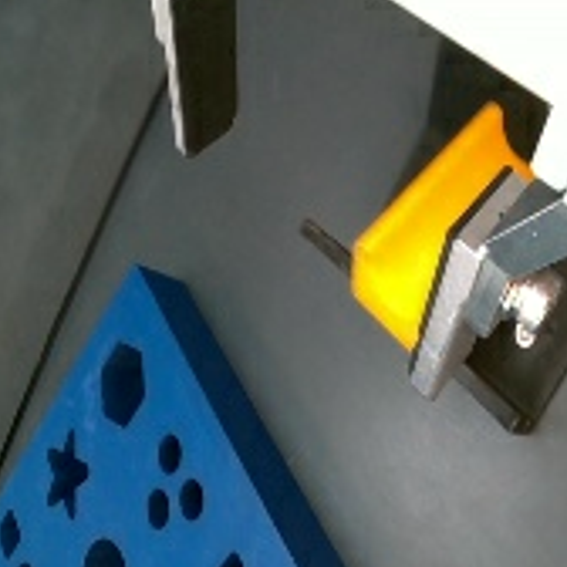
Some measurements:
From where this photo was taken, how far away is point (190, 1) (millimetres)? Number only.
128

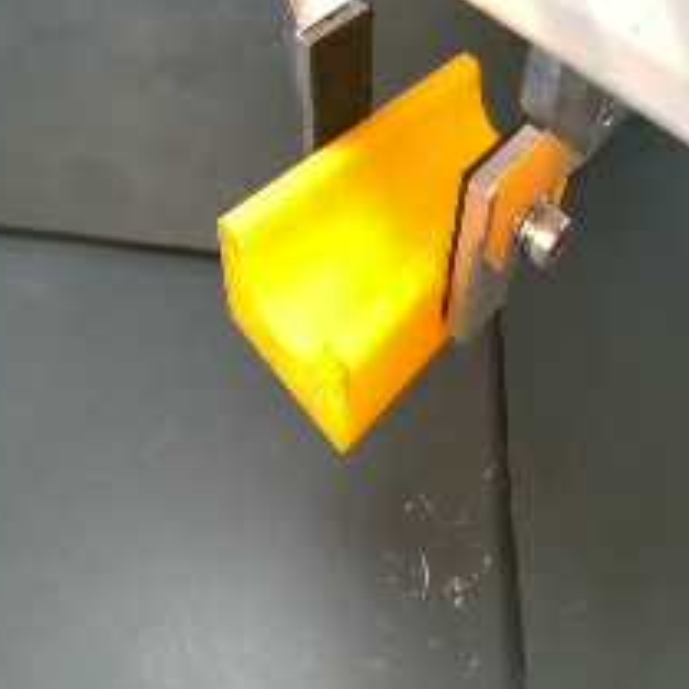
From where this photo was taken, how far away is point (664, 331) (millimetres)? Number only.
215

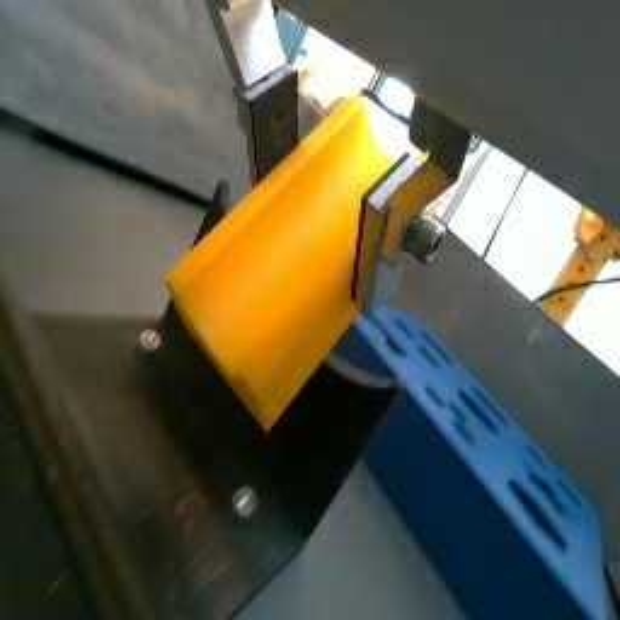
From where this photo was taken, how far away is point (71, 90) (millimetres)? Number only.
297

